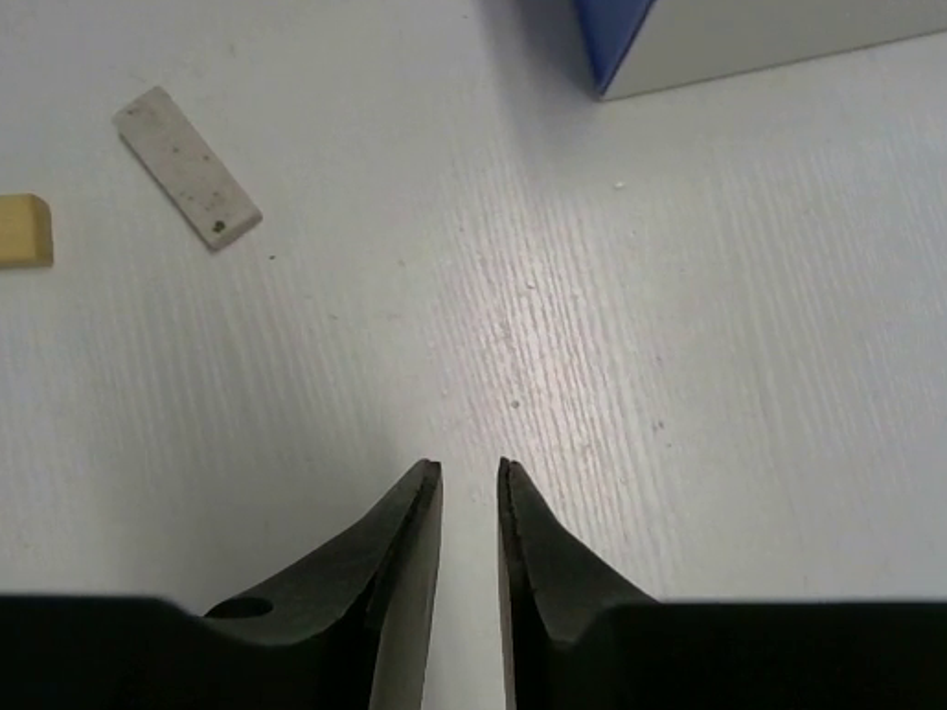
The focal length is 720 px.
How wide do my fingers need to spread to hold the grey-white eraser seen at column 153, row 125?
Something like 21 millimeters.
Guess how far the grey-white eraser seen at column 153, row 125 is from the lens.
Approximately 243 millimeters.
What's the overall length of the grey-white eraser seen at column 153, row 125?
57 millimeters, roughly.
